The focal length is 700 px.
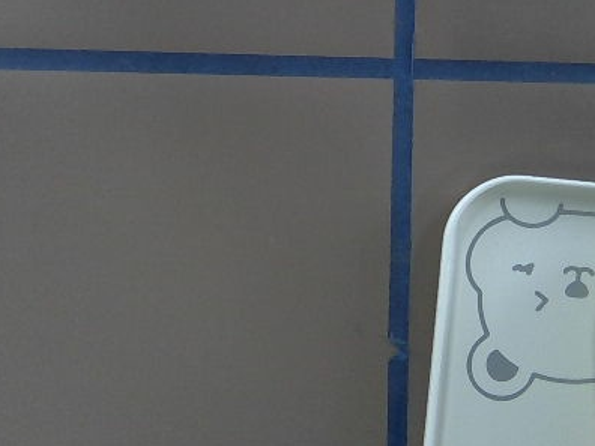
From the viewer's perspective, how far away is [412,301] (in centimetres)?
34.3

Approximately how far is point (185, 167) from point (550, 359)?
0.662ft

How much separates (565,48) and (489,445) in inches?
7.80

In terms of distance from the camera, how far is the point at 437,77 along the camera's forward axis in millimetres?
337

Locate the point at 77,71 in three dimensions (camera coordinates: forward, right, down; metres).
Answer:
(0.325, -0.103, -0.071)

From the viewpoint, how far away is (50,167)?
12.88 inches

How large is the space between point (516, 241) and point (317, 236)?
0.097m

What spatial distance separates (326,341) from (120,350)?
0.323ft

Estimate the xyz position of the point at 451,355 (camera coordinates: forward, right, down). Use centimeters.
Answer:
(34.4, 7.5, 6.4)

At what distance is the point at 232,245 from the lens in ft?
1.101

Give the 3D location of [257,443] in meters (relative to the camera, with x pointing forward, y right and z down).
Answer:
(0.343, -0.019, 0.107)

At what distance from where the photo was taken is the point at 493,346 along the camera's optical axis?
1.132 ft

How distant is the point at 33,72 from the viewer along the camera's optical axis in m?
0.323

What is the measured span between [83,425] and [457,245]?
0.198 m

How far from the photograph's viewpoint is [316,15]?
331 millimetres

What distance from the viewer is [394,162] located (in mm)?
338

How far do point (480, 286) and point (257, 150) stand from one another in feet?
0.415

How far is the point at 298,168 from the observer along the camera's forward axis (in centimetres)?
33.5
